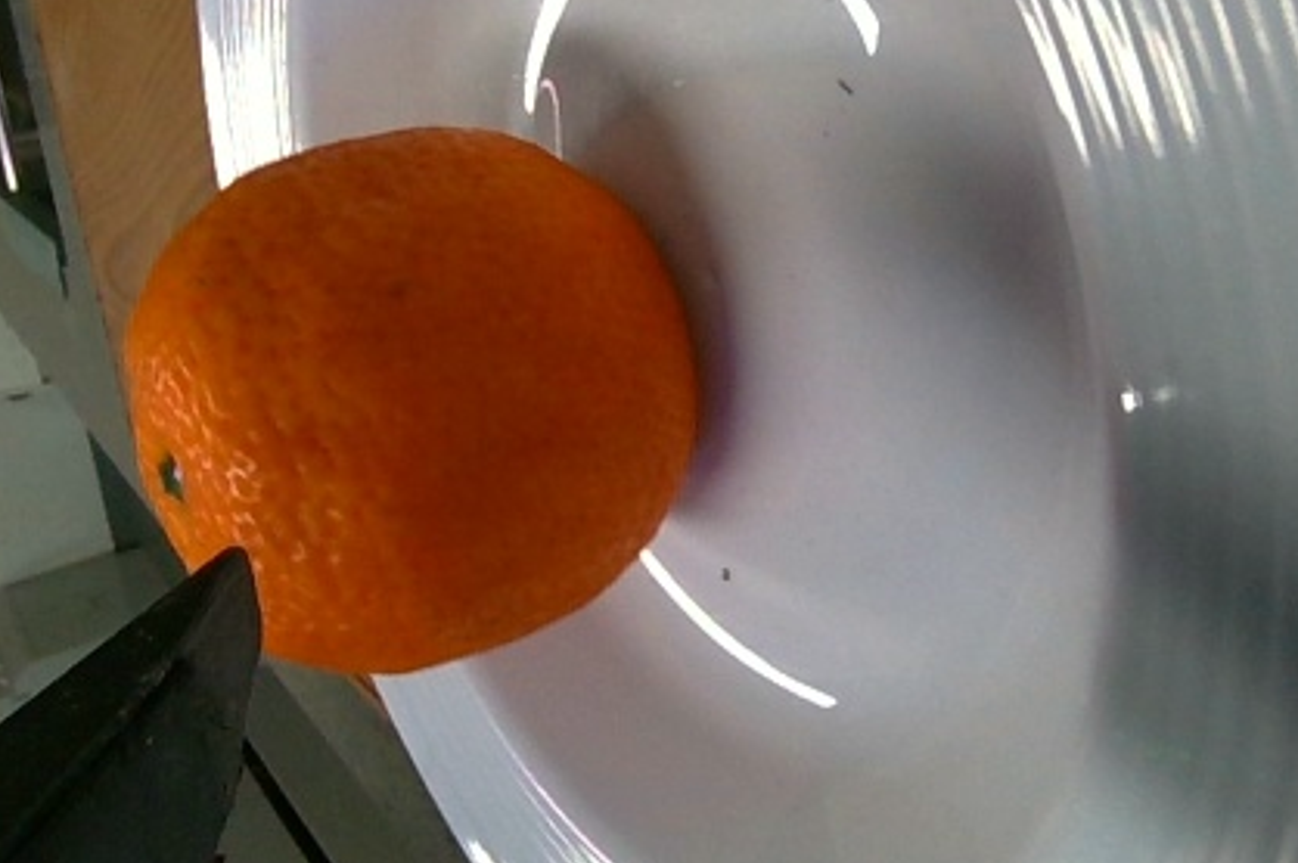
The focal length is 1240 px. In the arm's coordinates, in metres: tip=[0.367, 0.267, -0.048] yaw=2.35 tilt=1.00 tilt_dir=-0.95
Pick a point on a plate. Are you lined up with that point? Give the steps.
Plate: at (1134, 324)
Spot straight below the gripper: (1053, 456)
Offset right in the image ≈ 0.020 m
Offset up in the image ≈ 0.026 m
Image right, in the arm's axes = (cos(yaw), sin(yaw)) = (cos(2.35), sin(2.35)) = (-0.703, 0.711)
Image up, in the arm's axes = (-sin(yaw), cos(yaw)) = (-0.711, -0.703)
Move = offset right × image right + offset up × image up = 0.020 × (-0.703, 0.711) + 0.026 × (-0.711, -0.703) = (-0.033, -0.004) m
New position = tip + move = (0.367, 0.267) + (-0.033, -0.004) = (0.334, 0.263) m
Length of the move = √((-0.033)² + (-0.004)²) = 0.033 m
Lined up (within 0.02 m)? 0.033 ≥ 0.02, so no
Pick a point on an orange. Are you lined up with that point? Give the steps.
Orange: at (423, 398)
Spot straight below the gripper: (1053, 456)
Offset right in the image ≈ -0.052 m
Offset up in the image ≈ -0.005 m (measured in the arm's xy plane; from this camera angle, the point appears above the landing spot)
Image right, in the arm's axes = (cos(yaw), sin(yaw)) = (cos(2.35), sin(2.35)) = (-0.703, 0.711)
Image up, in the arm's axes = (-sin(yaw), cos(yaw)) = (-0.711, -0.703)
Move = offset right × image right + offset up × image up = -0.052 × (-0.703, 0.711) + (-0.005) × (-0.711, -0.703) = (0.040, -0.033) m
New position = tip + move = (0.367, 0.267) + (0.040, -0.033) = (0.407, 0.234) m
Length of the move = √(0.040² + (-0.033)²) = 0.052 m
Lined up (within 0.02 m)? 0.052 ≥ 0.02, so no
